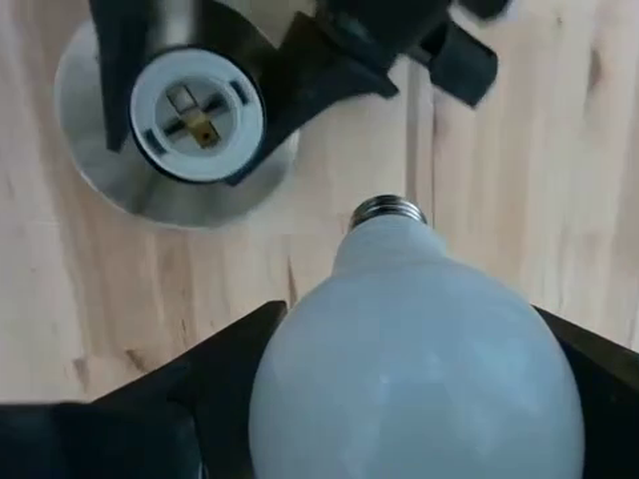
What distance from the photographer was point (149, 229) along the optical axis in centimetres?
20.4

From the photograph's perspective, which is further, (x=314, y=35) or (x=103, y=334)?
(x=103, y=334)

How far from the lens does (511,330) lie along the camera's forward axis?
68mm

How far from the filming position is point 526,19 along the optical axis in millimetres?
235

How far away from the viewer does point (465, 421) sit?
2.40 inches

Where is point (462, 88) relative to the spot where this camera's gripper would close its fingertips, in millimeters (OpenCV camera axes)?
(34, -78, 56)

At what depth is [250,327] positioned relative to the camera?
0.088 m

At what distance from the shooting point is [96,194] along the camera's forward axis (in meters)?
0.199

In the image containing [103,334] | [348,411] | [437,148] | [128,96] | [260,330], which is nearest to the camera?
[348,411]

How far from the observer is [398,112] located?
0.749 feet

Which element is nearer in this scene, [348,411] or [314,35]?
[348,411]

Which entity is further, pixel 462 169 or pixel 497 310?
pixel 462 169

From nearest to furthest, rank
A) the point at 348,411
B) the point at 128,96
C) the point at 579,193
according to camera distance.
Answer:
the point at 348,411 < the point at 128,96 < the point at 579,193

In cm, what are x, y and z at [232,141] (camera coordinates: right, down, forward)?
(-3.0, -3.4, 15.5)

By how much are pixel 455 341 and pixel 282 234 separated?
0.165 metres

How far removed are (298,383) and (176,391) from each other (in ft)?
0.059

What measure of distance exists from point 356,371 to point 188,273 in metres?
0.163

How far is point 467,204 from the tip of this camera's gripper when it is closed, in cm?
16.6

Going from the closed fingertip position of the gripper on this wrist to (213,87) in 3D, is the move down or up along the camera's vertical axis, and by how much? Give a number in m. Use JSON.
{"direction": "up", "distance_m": 0.070}

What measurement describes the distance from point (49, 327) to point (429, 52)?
7.81 inches

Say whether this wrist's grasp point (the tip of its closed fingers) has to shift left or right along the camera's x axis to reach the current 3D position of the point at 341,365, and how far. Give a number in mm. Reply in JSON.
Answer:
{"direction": "left", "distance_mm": 18}

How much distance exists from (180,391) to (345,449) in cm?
2.5

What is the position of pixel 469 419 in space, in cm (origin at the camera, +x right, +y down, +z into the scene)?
(2.2, 2.7, 6.1)

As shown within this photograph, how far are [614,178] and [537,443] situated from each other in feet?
0.948

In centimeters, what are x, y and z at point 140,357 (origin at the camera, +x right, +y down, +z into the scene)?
(-8.7, 5.8, 22.0)

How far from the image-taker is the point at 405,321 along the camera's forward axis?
0.220 ft

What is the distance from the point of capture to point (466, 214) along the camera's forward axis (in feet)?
0.835
